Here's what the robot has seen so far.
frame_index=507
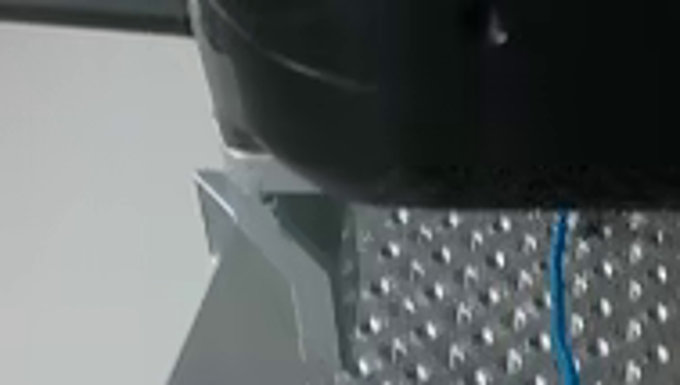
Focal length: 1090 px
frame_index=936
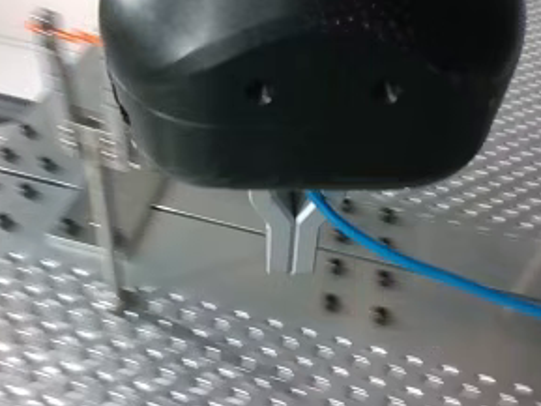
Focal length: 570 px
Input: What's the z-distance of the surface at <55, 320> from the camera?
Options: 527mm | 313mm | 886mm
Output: 313mm
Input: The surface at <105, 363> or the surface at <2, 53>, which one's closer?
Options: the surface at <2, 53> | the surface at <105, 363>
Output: the surface at <105, 363>
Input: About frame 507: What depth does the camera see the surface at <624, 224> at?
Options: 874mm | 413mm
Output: 413mm
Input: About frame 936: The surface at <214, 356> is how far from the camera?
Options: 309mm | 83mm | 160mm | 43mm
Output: 309mm
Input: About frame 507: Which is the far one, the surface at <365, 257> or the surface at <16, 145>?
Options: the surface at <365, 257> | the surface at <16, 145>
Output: the surface at <16, 145>
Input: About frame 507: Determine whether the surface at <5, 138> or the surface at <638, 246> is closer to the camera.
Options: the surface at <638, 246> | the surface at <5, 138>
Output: the surface at <638, 246>
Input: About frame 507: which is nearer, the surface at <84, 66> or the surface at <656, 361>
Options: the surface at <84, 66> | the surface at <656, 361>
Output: the surface at <656, 361>
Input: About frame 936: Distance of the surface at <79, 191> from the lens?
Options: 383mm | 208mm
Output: 383mm
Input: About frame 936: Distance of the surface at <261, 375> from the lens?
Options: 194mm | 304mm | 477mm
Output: 304mm
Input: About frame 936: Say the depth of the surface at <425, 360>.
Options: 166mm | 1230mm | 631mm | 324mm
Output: 324mm
